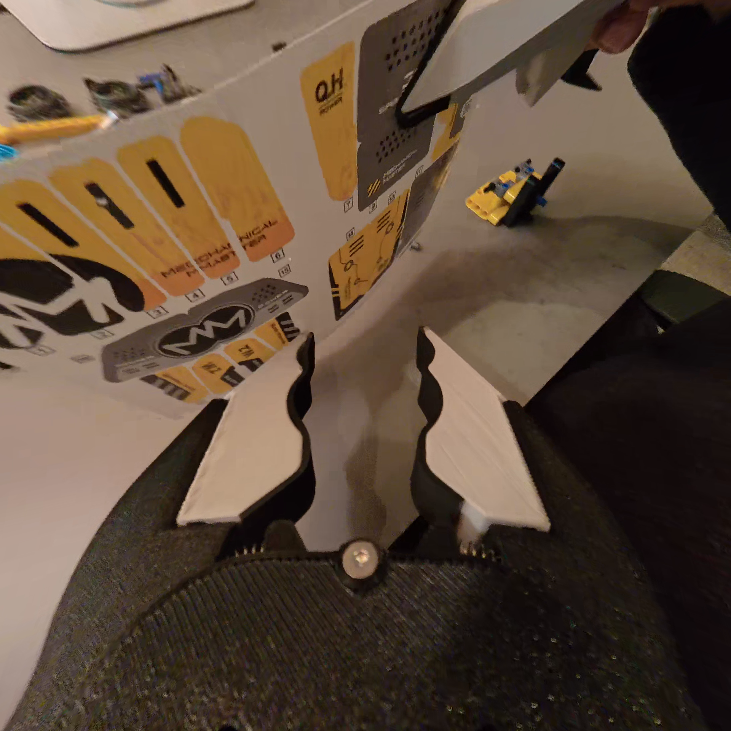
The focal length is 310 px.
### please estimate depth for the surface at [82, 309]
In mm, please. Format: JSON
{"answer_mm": 70}

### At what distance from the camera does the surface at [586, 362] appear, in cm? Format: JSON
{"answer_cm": 21.3}

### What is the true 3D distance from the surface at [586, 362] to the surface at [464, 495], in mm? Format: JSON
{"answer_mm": 200}

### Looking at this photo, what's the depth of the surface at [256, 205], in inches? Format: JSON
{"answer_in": 3.1}

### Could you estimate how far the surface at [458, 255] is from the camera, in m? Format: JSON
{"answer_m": 0.232}

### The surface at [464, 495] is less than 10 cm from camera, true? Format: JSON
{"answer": true}

